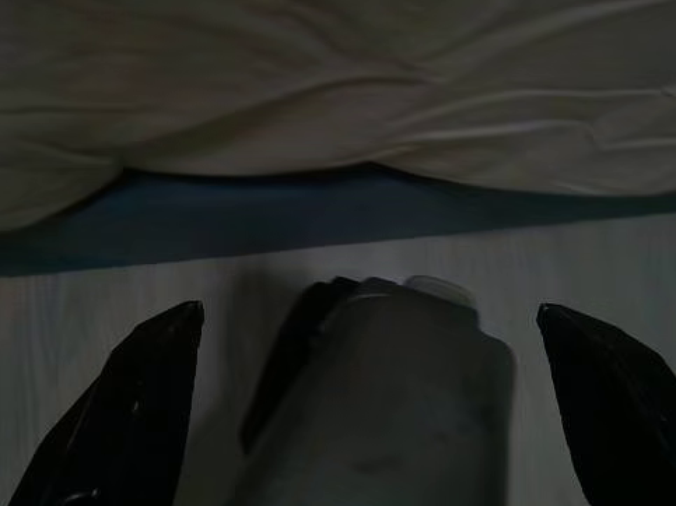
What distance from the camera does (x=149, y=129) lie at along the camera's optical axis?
0.201m

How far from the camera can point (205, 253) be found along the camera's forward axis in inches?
19.40

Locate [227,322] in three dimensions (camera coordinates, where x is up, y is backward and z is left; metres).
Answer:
(-0.063, -0.514, 0.101)

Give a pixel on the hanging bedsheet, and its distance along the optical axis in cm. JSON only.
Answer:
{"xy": [298, 44], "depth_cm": 16.1}

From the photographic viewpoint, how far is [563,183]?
28.4 cm

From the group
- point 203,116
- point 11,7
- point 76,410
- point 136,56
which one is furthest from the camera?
point 203,116

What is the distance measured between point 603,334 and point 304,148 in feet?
0.531

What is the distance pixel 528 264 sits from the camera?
553mm

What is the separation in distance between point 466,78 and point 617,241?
1.479ft

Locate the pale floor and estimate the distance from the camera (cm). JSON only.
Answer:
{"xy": [605, 281], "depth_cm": 55.9}

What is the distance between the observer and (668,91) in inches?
8.21

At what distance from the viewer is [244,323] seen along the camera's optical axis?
1.691ft

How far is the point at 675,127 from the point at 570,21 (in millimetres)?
105

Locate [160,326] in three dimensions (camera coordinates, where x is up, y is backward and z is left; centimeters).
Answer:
(-1.3, -9.9, 3.1)

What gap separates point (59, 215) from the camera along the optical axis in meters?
0.293

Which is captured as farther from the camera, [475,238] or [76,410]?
[475,238]

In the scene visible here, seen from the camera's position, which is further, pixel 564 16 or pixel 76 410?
pixel 564 16

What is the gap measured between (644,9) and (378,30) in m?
0.076

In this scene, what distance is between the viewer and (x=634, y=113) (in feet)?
0.733
